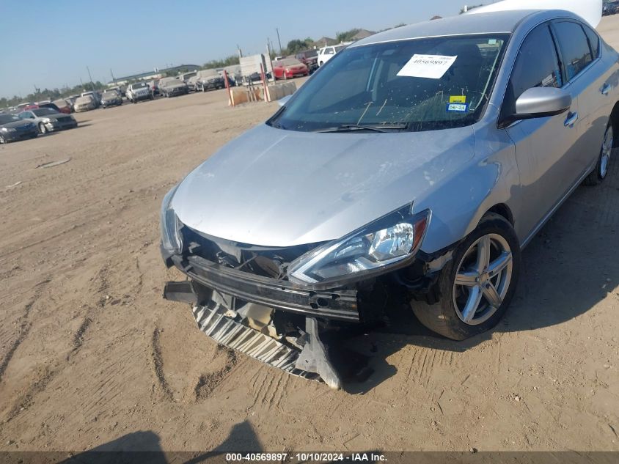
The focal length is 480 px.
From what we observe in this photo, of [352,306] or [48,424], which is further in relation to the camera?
[48,424]

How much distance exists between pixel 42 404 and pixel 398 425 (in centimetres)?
204

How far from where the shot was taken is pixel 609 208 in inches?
170

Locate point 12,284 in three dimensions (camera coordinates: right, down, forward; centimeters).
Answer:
(-272, 48, 442)

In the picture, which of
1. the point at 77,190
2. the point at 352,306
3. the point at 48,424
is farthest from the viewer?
the point at 77,190

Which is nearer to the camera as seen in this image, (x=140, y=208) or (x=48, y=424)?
(x=48, y=424)

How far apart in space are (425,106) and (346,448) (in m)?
2.05

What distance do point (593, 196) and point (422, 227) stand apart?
3199 mm

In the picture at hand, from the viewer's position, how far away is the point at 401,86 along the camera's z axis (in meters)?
3.30

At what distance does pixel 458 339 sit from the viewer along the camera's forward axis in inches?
106

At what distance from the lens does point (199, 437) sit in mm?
2448

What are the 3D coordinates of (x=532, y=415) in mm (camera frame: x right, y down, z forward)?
(1061, 871, 2292)

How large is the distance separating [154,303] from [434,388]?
2.23 m

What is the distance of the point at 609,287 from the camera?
3.18 metres

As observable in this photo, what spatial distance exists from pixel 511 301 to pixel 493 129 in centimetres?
111

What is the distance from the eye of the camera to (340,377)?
2535mm

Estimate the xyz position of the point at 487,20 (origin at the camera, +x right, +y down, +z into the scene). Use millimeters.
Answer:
(1282, -1523, 3480)

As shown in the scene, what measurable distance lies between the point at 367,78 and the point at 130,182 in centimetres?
538

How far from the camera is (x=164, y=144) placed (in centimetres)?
1171

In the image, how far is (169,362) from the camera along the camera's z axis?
9.95ft

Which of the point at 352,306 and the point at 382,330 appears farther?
the point at 382,330

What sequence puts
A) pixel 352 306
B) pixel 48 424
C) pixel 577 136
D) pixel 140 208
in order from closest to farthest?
pixel 352 306 → pixel 48 424 → pixel 577 136 → pixel 140 208

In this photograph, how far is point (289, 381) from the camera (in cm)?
274
